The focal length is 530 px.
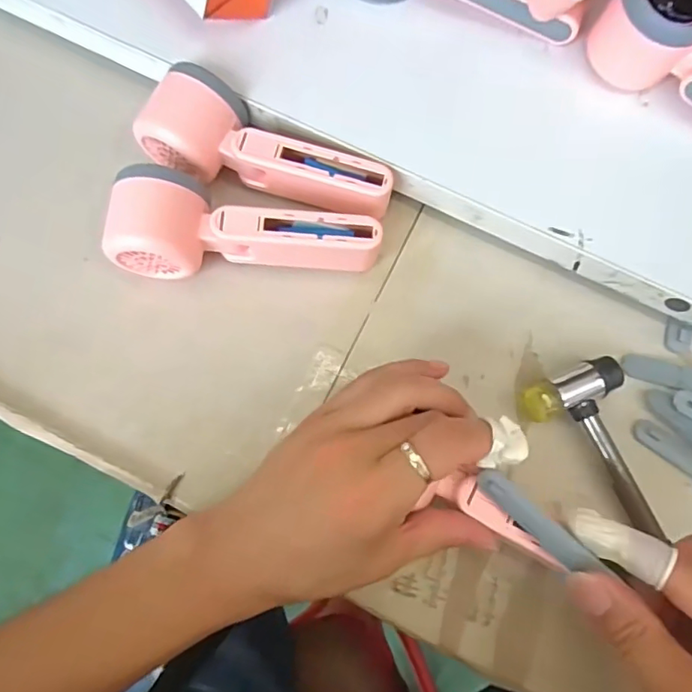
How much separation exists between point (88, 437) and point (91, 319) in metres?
0.082

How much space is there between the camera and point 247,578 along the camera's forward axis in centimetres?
25.2

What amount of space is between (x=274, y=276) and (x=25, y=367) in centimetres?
17.1

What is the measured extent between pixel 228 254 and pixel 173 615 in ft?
0.689

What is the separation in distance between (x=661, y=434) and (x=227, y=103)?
0.344 m

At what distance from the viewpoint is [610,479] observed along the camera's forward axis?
12.29 inches

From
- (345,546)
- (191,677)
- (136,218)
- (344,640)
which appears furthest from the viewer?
(344,640)

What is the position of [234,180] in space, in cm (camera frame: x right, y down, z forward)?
(-7.6, -11.4, 36.6)

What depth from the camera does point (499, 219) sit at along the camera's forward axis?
34.0 centimetres

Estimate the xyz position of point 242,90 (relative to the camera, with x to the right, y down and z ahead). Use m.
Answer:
(-0.068, -0.167, 0.349)

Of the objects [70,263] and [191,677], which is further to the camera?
[191,677]

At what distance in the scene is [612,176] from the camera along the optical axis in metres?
0.363

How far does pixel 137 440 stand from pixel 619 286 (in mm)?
313

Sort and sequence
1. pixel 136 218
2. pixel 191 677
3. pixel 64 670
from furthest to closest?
pixel 191 677 > pixel 136 218 > pixel 64 670

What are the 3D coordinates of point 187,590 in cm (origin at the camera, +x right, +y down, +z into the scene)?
(-7.7, 11.8, 25.7)

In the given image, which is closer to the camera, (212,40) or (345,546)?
(345,546)

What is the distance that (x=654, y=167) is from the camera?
0.353m

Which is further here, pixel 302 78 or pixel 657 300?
pixel 302 78

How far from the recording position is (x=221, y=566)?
25.4 cm

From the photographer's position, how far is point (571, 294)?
0.355 metres

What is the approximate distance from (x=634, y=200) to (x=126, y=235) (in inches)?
12.98

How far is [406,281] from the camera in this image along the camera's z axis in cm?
35.8

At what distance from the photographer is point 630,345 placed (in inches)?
13.56
